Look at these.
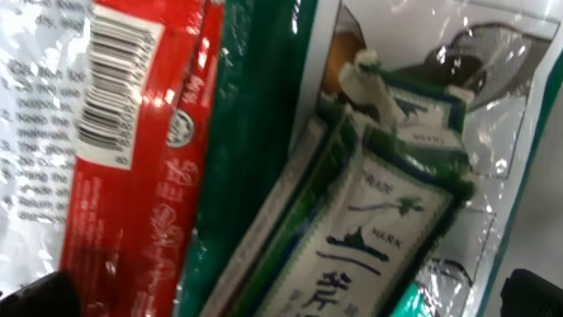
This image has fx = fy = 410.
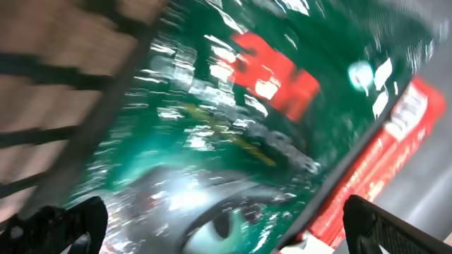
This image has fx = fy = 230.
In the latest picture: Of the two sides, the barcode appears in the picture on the right.
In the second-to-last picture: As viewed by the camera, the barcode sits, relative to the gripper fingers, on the left.
